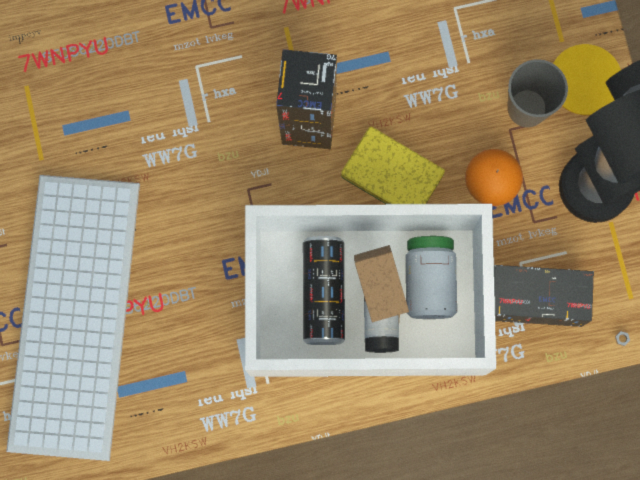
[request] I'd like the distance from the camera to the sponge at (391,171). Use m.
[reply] Around 1.85 m.
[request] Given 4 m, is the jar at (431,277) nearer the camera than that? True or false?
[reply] true
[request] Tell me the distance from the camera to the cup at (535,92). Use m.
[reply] That's 1.89 m.
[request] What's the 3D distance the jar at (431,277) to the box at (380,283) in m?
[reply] 0.11 m
